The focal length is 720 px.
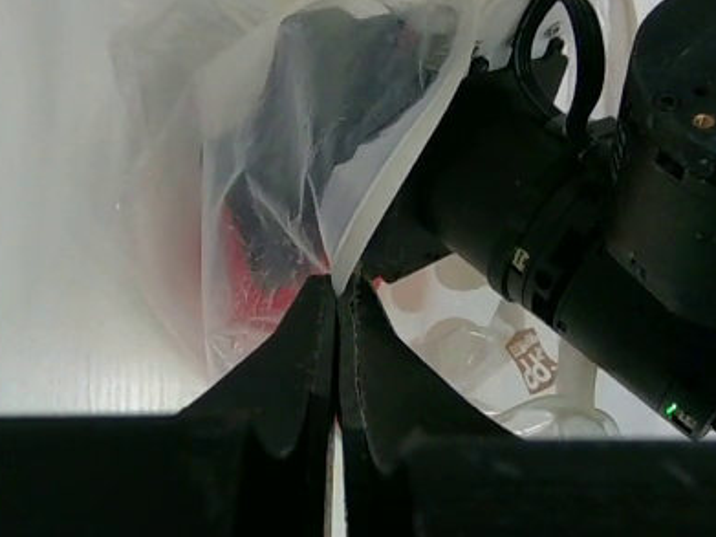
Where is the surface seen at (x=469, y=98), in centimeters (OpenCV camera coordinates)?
(3.4, -5.2, 21.4)

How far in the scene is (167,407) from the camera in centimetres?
32.7

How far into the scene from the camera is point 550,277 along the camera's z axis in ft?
0.667

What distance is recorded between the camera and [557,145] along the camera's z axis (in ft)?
0.670

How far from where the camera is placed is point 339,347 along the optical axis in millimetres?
107

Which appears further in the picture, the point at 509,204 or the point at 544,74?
the point at 544,74

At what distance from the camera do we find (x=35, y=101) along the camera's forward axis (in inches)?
11.33

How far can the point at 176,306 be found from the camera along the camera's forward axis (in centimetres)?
32.1

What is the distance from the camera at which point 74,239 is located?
0.299m

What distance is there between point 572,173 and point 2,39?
0.755ft

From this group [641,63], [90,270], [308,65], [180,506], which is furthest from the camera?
[90,270]

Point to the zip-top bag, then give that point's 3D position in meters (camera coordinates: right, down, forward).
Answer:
[167, 129], at (-0.087, -0.063, 0.318)

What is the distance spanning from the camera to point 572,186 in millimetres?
197

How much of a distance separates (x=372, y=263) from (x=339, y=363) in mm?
143

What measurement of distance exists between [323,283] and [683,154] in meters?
0.070

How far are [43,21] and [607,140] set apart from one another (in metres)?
0.232

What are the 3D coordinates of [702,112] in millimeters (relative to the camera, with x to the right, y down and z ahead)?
(61, -28, 126)

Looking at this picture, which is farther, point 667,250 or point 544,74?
point 544,74
